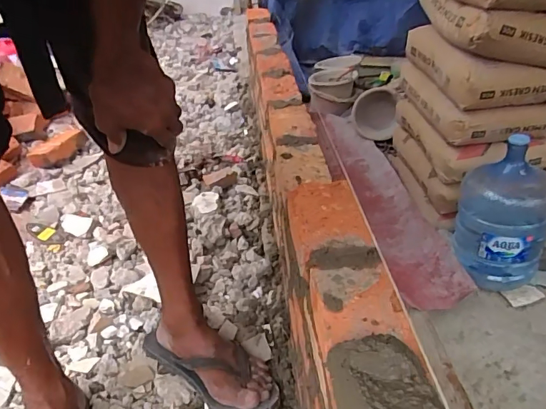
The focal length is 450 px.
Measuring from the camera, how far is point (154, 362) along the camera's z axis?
0.75 meters

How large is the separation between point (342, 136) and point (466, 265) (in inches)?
38.68

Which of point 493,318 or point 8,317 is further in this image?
point 493,318

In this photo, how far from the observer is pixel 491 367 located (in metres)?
1.23

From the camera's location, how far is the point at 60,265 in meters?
0.94

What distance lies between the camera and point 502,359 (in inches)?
48.68

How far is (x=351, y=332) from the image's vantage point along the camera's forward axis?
0.38 meters

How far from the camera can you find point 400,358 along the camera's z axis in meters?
0.33

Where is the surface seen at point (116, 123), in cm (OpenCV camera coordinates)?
(-19.2, -9.9, 55.3)

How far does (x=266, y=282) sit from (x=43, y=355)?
452mm

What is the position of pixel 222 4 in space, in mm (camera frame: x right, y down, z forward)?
(-294, -1156, 2676)

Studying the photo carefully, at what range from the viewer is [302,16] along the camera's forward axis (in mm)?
2655

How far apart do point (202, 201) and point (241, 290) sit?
0.948 ft

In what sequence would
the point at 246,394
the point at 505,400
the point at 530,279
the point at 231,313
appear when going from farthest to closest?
the point at 530,279 > the point at 505,400 > the point at 231,313 > the point at 246,394

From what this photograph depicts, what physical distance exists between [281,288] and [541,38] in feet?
3.42

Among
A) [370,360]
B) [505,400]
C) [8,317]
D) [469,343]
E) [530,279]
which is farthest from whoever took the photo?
[530,279]

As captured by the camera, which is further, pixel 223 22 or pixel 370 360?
pixel 223 22

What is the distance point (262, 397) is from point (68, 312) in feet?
1.38

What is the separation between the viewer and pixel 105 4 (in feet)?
1.42

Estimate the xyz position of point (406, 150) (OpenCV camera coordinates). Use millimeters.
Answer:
(556, -219, 1876)

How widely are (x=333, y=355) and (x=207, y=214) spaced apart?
74.4 centimetres

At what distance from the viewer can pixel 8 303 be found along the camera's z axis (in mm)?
514
